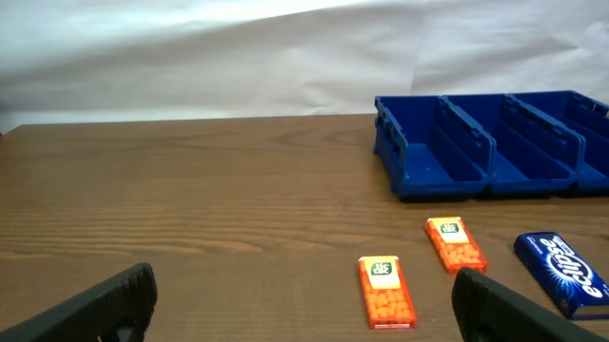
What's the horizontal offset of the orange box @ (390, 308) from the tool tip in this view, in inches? Right: 2.7 inches
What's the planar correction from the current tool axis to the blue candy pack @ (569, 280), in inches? Right: 8.6 inches, then down: 4.7 inches
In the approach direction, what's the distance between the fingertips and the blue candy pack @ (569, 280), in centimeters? Roughly 13.0 centimeters
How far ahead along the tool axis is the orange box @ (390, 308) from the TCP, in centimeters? Roughly 10.8 centimeters
